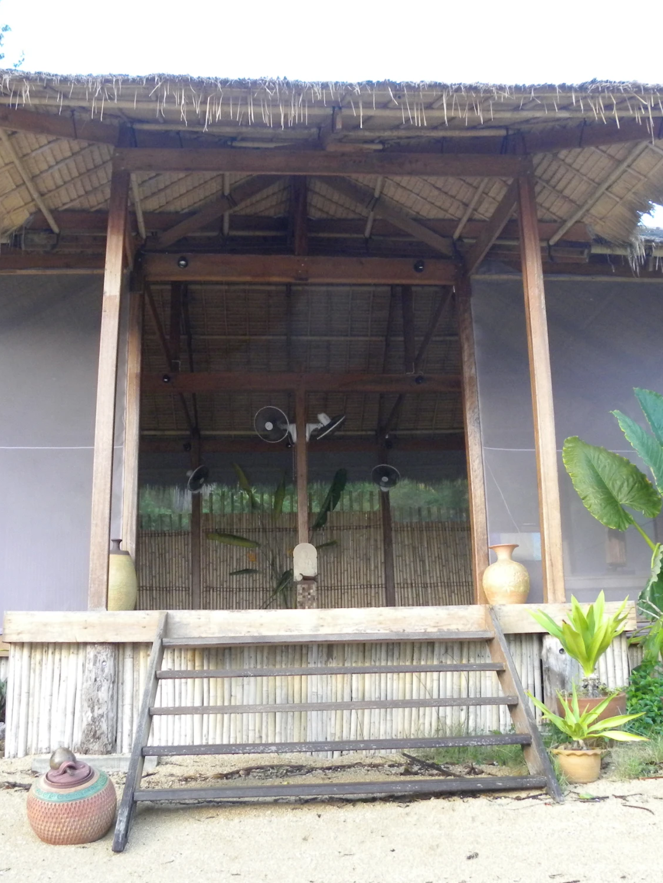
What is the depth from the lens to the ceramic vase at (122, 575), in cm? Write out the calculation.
Edge pixels: (120, 539), (117, 610)
Physical size across the view: about 32.1 cm
Apparent size = sqrt((120 - 117)^2 + (610 - 539)^2) = 71 px
Focal length: about 930 px
Distance = focal length * physical size / apparent size = 930 * 32.1 / 71 = 420.5 cm
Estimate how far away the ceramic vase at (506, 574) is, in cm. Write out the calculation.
Edge pixels: (506, 543), (506, 604)
Physical size across the view: about 27.7 cm
Apparent size = 604 - 543 = 61 px
Distance = focal length * physical size / apparent size = 930 * 27.7 / 61 = 422.3 cm
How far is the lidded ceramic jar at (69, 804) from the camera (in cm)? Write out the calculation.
Edge pixels: (26, 802), (116, 802)
Physical size across the view: about 27.3 cm
Apparent size = 116 - 26 = 90 px
Distance = focal length * physical size / apparent size = 930 * 27.3 / 90 = 282.1 cm
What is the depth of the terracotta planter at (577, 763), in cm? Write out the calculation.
Edge pixels: (551, 751), (604, 751)
Physical size across the view: about 18.4 cm
Apparent size = 604 - 551 = 53 px
Distance = focal length * physical size / apparent size = 930 * 18.4 / 53 = 322.9 cm
